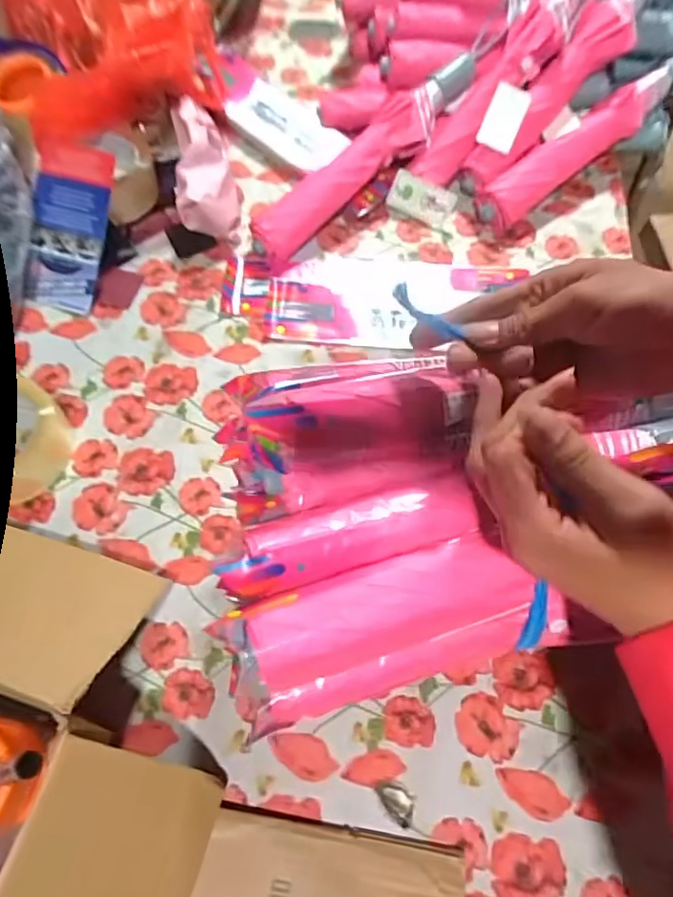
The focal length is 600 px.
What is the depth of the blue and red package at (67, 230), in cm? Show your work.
Opposite edges: (76, 147), (62, 311)
True size ≈ 17.1 cm
Apparent size = √((76 − 62)² + (311 − 147)²) = 165 px
Depth = focal length × true size ÷ apparent size = 600 × 17.1 ÷ 165 = 62.2 cm
